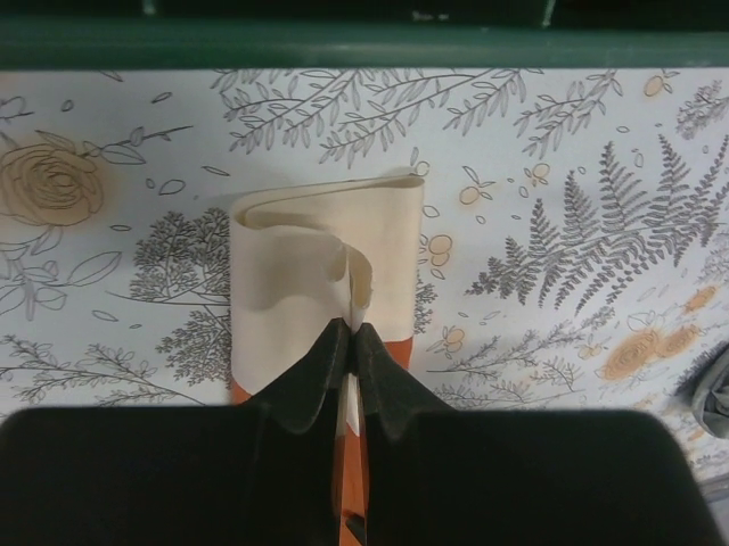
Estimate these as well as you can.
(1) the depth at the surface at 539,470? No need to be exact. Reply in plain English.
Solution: Somewhere near 0.03 metres.
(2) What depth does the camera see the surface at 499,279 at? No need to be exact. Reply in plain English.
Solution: 0.22 metres or so.
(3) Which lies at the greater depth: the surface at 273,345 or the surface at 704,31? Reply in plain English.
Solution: My answer is the surface at 273,345.
